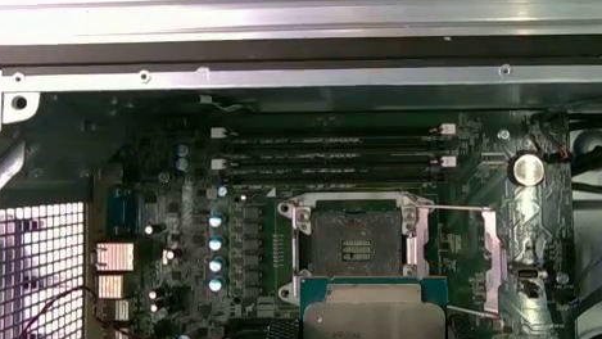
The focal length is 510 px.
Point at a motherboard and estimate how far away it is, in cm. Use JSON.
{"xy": [232, 203], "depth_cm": 33.8}
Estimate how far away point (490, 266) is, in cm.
33.3
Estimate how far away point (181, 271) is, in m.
0.336
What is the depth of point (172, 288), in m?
0.335
